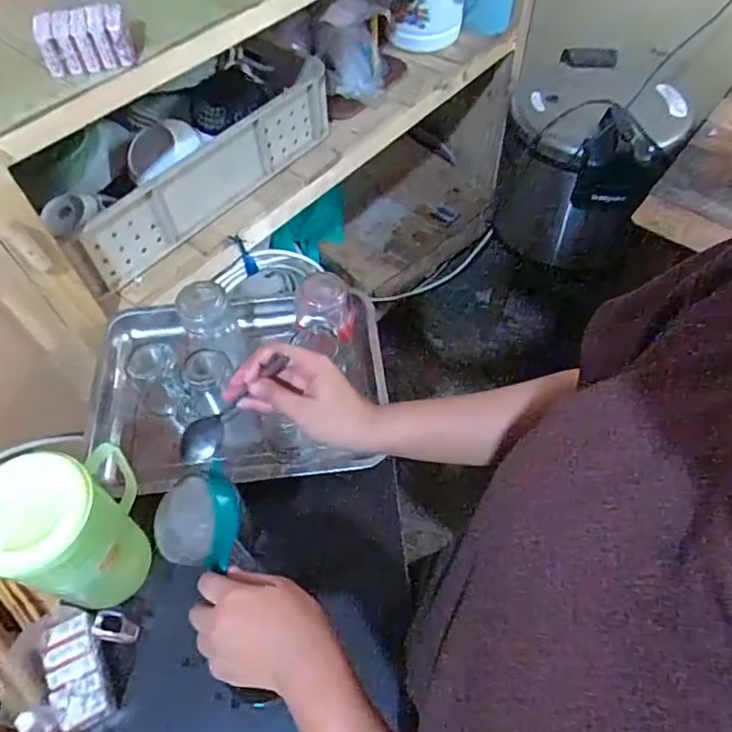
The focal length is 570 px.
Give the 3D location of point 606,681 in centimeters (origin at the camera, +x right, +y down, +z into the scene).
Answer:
(9.6, 12.7, 22.7)

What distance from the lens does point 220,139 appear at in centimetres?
92.6

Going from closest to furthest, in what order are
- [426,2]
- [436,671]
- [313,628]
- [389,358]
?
[436,671] < [313,628] < [426,2] < [389,358]

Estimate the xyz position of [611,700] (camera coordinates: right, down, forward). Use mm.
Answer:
(96, 131, 222)

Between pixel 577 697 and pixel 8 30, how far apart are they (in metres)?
0.977

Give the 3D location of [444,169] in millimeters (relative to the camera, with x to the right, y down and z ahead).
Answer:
(245, -611, 1761)

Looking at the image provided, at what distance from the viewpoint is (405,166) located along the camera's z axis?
1720 millimetres

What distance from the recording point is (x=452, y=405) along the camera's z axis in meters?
0.510

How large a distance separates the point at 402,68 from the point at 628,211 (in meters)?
0.580

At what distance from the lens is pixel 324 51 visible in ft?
3.698

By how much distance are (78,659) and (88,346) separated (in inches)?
18.19

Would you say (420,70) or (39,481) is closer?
(39,481)

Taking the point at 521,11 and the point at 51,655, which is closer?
the point at 51,655

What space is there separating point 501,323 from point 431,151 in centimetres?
57.7

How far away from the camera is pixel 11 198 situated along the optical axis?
66.6 cm

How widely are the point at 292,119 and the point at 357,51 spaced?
0.251m

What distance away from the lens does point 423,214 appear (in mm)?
1656

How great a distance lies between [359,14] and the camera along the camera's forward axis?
120.5 cm

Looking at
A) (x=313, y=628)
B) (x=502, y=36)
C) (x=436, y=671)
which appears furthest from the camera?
(x=502, y=36)

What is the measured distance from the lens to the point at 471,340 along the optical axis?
5.496 ft

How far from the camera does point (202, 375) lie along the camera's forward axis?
0.709m

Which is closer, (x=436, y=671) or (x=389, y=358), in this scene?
(x=436, y=671)

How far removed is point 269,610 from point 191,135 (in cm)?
83.2
